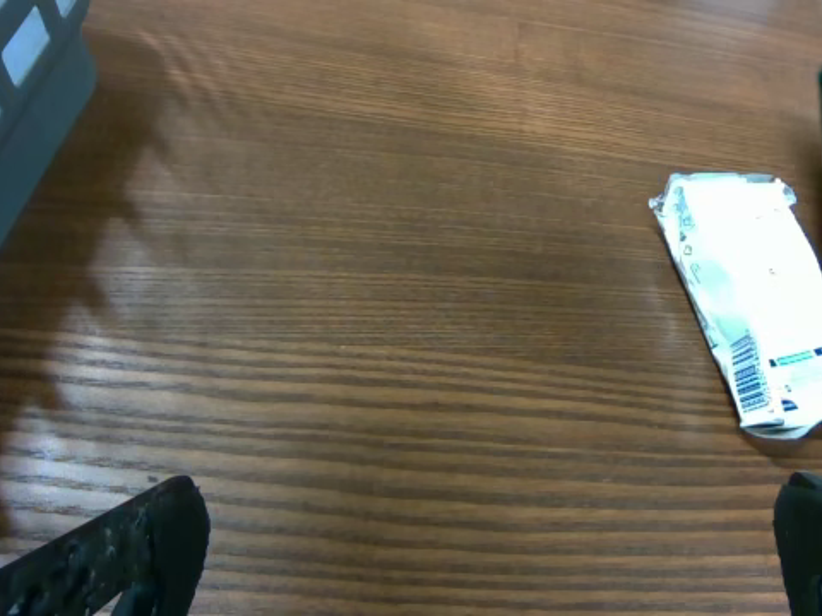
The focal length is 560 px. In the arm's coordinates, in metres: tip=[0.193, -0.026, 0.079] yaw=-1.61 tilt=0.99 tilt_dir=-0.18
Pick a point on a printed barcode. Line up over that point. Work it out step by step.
Printed barcode: at (750, 384)
Spot straight below the gripper: (424, 562)
Offset right in the image ≈ 0.127 m
Offset up in the image ≈ 0.069 m
Image right, in the arm's axes = (cos(yaw), sin(yaw)) = (cos(-1.61), sin(-1.61)) = (-0.039, -0.999)
Image up, in the arm's axes = (-sin(yaw), cos(yaw)) = (0.999, -0.039)
Move = offset right × image right + offset up × image up = 0.127 × (-0.039, -0.999) + 0.069 × (0.999, -0.039) = (0.064, -0.130) m
Target = tip + move = (0.193, -0.026) + (0.064, -0.130) = (0.257, -0.156) m
Distance to move = √(0.064² + (-0.130)²) = 0.145 m
Lined up before moving (within 0.02 m)? 0.145 ≥ 0.02, so no
